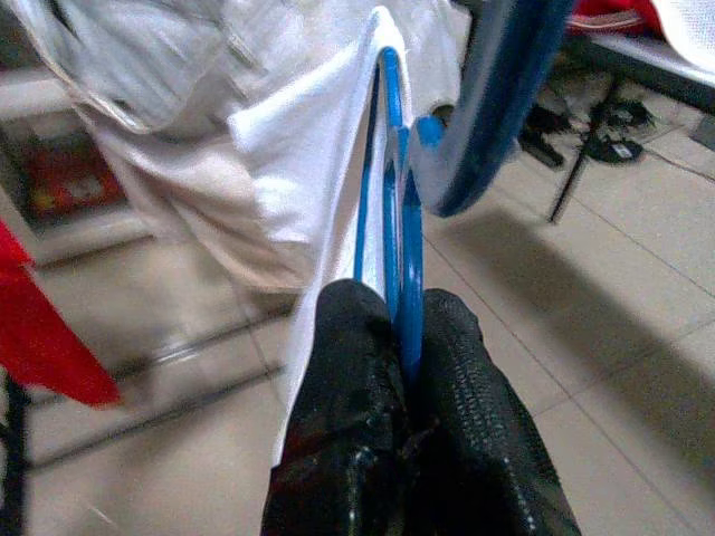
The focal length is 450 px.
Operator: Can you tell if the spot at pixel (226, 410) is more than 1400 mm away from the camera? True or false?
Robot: false
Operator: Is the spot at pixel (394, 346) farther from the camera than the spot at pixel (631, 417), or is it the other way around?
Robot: the spot at pixel (631, 417)
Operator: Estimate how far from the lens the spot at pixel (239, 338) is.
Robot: approximately 1019 mm
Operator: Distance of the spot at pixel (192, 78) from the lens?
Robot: approximately 576 mm
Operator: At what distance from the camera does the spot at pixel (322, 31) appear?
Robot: approximately 523 mm
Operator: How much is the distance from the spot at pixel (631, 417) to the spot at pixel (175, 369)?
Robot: approximately 949 mm
